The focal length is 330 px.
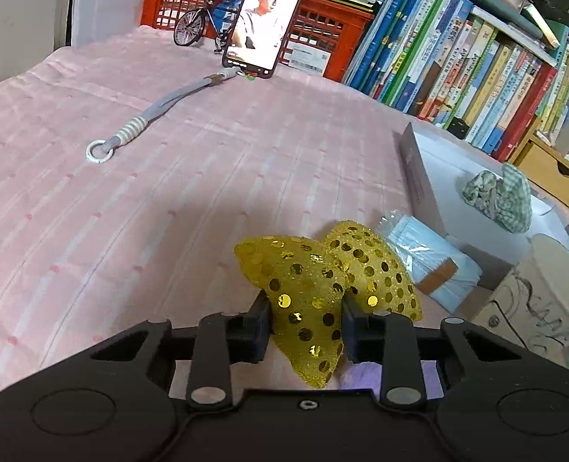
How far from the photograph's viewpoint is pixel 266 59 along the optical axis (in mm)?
426

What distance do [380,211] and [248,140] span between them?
0.443 feet

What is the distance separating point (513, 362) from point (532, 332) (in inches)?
4.69

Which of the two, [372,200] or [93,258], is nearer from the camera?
[93,258]

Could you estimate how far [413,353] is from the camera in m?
0.073

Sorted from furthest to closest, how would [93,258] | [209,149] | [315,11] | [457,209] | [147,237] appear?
[315,11]
[457,209]
[209,149]
[147,237]
[93,258]

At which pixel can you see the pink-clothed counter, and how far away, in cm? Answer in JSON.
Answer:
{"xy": [132, 214], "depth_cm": 19.7}

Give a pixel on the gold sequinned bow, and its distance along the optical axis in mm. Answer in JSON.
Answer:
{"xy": [326, 286], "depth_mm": 137}

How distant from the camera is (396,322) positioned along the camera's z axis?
0.091m

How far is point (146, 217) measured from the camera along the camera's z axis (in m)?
0.200

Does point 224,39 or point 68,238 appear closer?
point 68,238

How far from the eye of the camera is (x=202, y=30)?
0.436 m

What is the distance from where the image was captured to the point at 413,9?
40.7cm

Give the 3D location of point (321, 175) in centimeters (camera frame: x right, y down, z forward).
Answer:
(3.2, -4.9, 28.9)

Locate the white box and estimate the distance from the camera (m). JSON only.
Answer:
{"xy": [458, 187], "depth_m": 0.368}

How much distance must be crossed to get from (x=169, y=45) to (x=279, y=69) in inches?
7.07

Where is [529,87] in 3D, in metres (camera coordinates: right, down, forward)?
(0.461, -0.271, 0.460)

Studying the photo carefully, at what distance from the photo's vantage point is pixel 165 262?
0.182 m

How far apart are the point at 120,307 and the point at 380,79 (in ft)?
1.685

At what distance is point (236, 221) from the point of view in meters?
0.222
